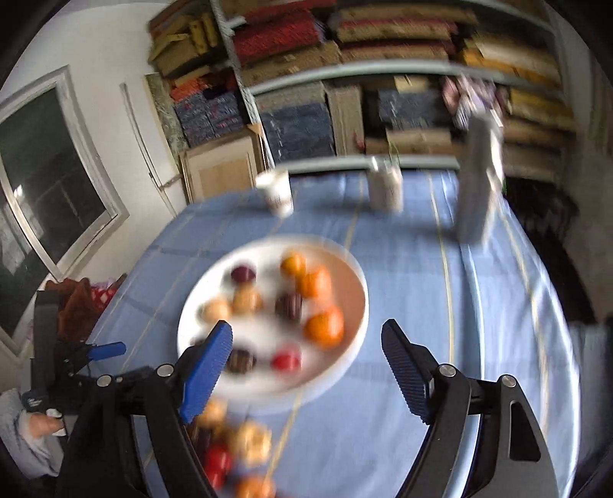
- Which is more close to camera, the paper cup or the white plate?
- the white plate
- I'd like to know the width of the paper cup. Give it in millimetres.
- approx. 58 mm
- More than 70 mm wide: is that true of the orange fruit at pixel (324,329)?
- no
